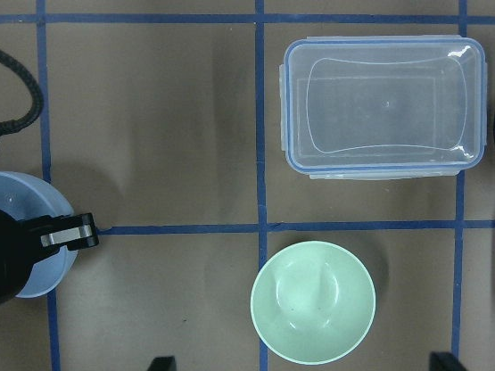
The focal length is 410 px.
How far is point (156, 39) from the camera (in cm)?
46.3
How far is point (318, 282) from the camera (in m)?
0.486
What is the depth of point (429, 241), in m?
0.497
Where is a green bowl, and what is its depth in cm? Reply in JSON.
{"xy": [312, 302], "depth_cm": 48.8}
